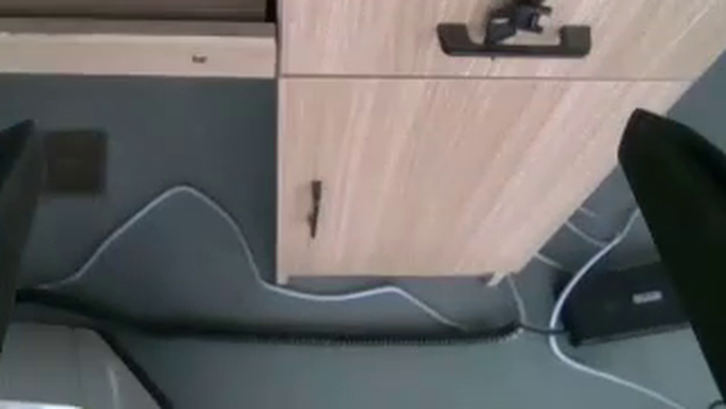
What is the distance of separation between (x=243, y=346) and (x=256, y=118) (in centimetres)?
37.3

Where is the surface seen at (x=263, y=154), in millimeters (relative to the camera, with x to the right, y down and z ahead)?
(-159, -80, 1151)

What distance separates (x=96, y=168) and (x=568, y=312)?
2.398 ft

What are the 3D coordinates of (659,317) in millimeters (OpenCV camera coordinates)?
(409, 156, 1093)

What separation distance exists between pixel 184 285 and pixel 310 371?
0.22 meters

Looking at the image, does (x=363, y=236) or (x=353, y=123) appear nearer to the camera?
(x=353, y=123)

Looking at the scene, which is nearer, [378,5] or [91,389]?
[378,5]

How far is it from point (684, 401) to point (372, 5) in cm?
86.7

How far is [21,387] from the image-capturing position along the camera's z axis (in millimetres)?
746

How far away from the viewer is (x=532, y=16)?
0.48 meters

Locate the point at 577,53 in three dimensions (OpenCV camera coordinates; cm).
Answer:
(14.0, -10.1, 50.6)

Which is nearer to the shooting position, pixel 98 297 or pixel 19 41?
pixel 19 41

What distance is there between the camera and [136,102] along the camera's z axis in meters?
1.17

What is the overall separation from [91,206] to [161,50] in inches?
25.30

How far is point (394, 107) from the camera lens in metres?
0.60

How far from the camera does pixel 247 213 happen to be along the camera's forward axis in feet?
3.64

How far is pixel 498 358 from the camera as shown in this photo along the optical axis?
1085 millimetres

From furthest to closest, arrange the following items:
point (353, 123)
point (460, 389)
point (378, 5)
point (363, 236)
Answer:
point (460, 389), point (363, 236), point (353, 123), point (378, 5)

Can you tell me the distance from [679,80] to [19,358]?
2.239 ft

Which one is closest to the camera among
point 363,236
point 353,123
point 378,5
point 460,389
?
point 378,5

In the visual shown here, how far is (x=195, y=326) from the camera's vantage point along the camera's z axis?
1031mm

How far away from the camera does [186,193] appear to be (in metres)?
1.11

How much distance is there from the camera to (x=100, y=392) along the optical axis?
0.77 meters
